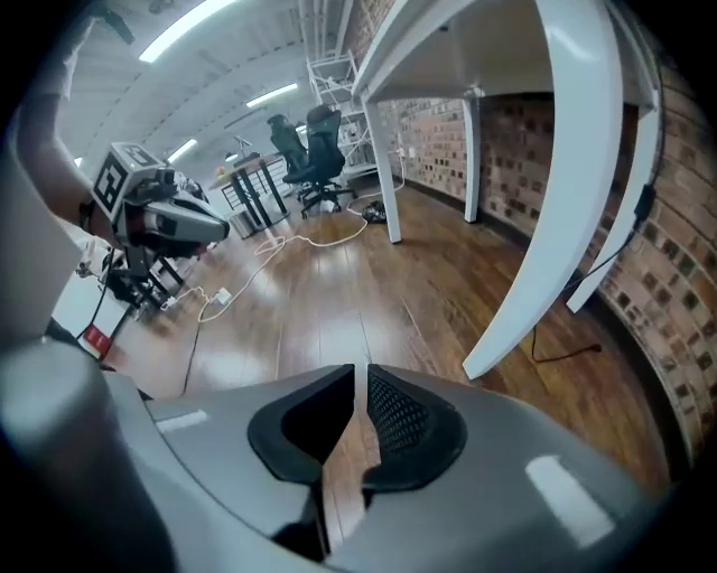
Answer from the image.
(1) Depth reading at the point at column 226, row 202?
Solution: 14.1 feet
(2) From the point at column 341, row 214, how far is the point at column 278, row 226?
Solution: 2.6 feet
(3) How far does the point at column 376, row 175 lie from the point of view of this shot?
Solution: 8.0 feet
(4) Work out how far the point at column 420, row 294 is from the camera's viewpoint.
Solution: 2.0 feet
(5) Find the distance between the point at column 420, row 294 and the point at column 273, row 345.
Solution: 2.0 feet
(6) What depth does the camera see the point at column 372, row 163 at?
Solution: 8.3 feet
